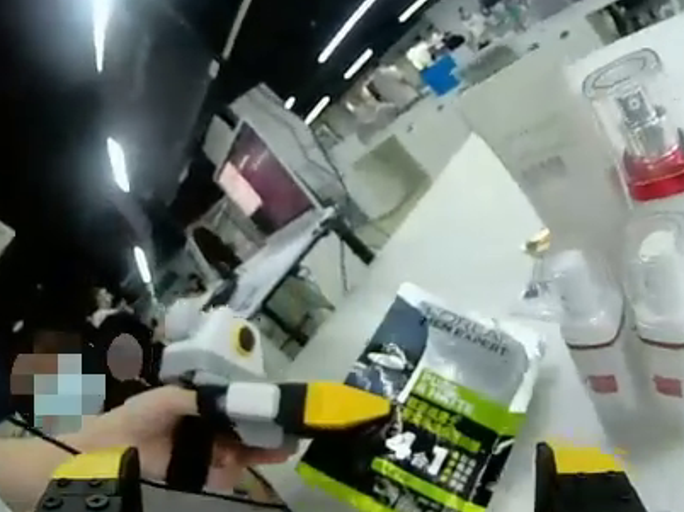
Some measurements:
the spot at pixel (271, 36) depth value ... 387 cm
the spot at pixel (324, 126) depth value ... 501 cm
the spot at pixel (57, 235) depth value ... 293 cm
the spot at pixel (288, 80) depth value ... 481 cm
